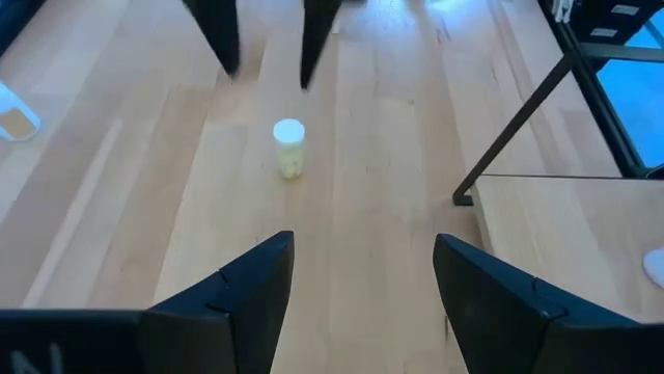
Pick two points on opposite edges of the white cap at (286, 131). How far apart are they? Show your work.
Actual size ≈ 2.7 cm
Edge pixels: (273, 131), (304, 131)
Size in pixels = 304 - 273 = 31 px
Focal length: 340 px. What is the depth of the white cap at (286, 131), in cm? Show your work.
Distance from the camera = focal length * actual size / size in pixels = 340 * 2.7 / 31 = 29.6 cm
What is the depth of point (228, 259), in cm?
28.9
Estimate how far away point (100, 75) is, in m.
0.379
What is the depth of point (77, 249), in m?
0.280
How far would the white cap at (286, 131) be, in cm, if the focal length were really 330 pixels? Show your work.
Distance from the camera = focal length * actual size / size in pixels = 330 * 2.7 / 31 = 28.7 cm
